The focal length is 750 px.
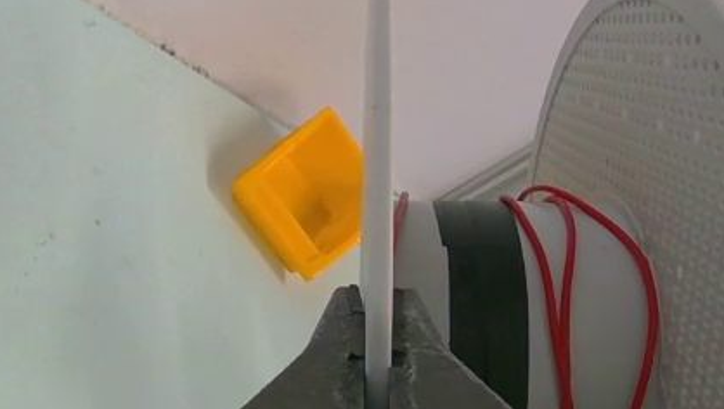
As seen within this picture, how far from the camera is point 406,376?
0.321 ft

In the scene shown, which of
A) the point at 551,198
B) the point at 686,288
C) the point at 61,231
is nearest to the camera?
the point at 686,288

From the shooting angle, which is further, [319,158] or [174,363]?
[319,158]

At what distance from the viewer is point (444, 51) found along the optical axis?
89.5 centimetres

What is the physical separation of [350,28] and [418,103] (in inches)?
6.52

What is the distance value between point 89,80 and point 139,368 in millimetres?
263

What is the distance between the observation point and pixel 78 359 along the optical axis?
49.7 cm

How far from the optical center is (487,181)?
1.127 metres

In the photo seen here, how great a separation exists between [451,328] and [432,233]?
0.025 meters

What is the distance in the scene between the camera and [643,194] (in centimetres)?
15.9

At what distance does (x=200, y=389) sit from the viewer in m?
0.572

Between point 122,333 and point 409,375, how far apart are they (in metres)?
0.480

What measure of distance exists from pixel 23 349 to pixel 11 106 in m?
0.195

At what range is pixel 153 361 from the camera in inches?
21.60

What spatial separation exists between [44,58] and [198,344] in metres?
0.266

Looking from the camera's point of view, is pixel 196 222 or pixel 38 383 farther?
pixel 196 222

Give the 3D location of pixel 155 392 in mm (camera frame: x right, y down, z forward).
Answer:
(-147, 134, 536)

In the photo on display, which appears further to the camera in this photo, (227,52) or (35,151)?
(227,52)

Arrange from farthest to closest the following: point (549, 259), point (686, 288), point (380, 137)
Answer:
point (549, 259) > point (686, 288) > point (380, 137)

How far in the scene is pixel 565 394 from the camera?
0.491 feet

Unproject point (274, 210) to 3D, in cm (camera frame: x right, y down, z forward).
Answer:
(-8.2, 0.6, 71.1)

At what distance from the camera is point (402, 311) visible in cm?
12.9

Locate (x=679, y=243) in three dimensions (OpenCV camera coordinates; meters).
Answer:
(0.062, 0.008, 0.142)
